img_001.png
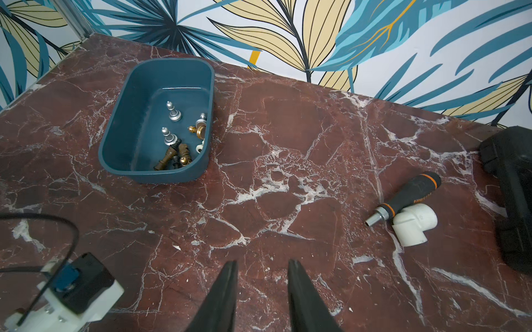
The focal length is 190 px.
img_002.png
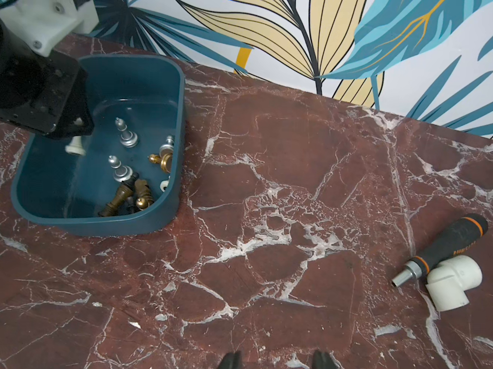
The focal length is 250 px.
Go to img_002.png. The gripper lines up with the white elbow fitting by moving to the right.
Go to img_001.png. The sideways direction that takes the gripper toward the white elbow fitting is right.
